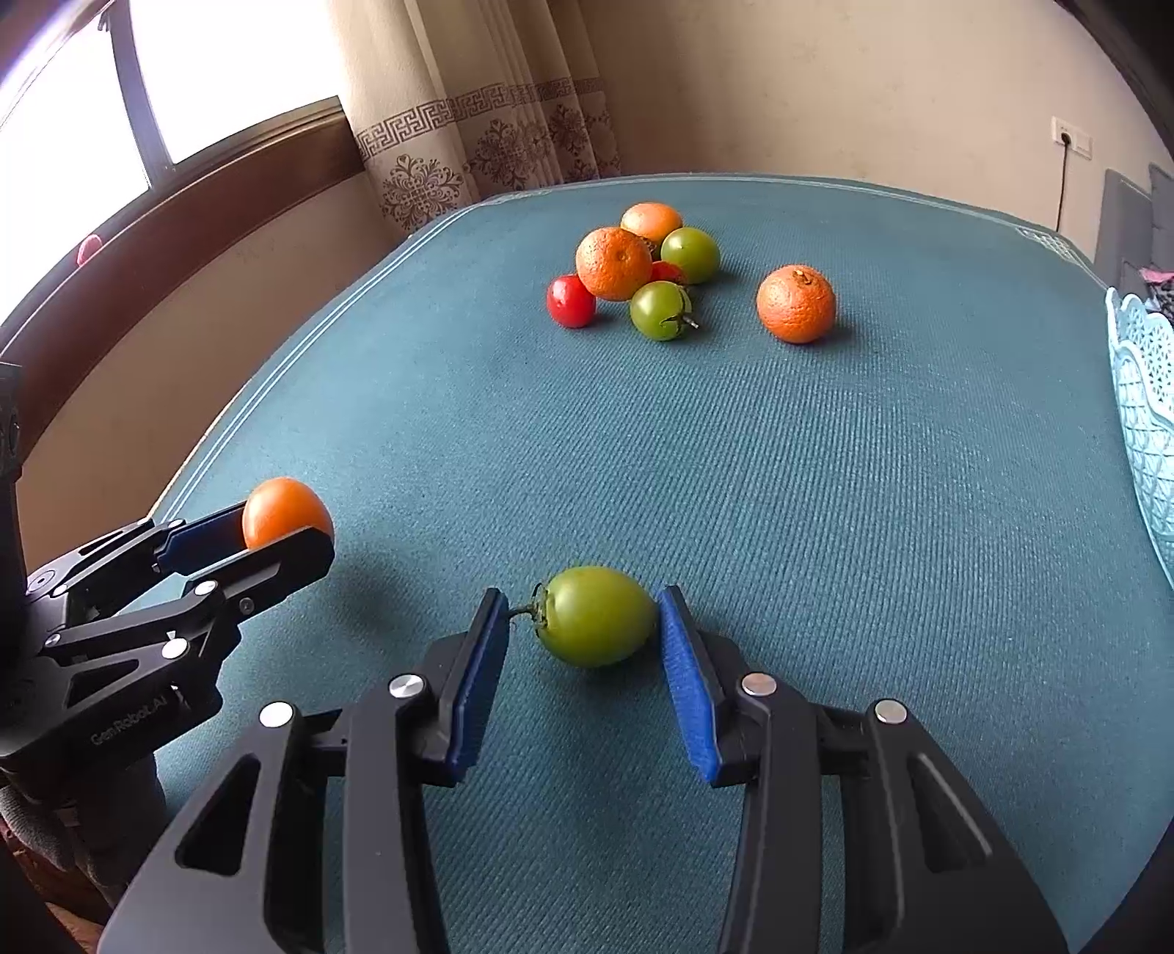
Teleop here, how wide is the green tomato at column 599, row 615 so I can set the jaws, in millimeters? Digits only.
29
